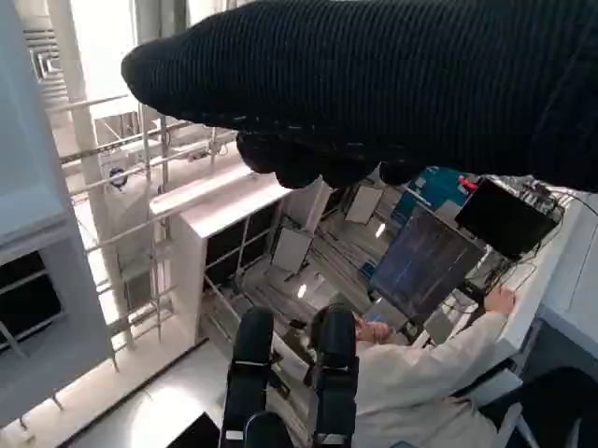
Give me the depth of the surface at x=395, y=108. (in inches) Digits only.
2.4
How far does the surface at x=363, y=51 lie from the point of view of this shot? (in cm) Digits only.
5.9
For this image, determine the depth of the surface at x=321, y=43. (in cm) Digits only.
6.1
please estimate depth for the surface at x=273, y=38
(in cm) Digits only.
6.4
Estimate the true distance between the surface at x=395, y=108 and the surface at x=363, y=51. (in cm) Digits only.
1.0
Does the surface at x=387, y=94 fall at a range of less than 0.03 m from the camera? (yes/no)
No
